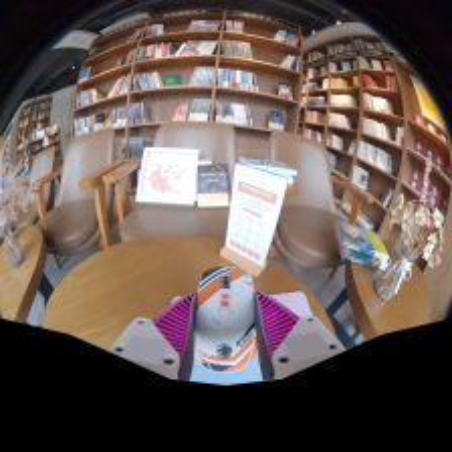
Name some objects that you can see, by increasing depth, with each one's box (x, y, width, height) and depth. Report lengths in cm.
1. white menu sign: [226, 163, 61, 103]; 31.1 cm
2. wooden sign stand: [220, 246, 46, 30]; 40.3 cm
3. brown leather chair: [270, 131, 103, 137]; 69.2 cm
4. white framed picture: [135, 147, 65, 59]; 79.4 cm
5. dark blue book: [198, 163, 32, 45]; 81.5 cm
6. brown leather chair: [103, 123, 133, 119]; 84.3 cm

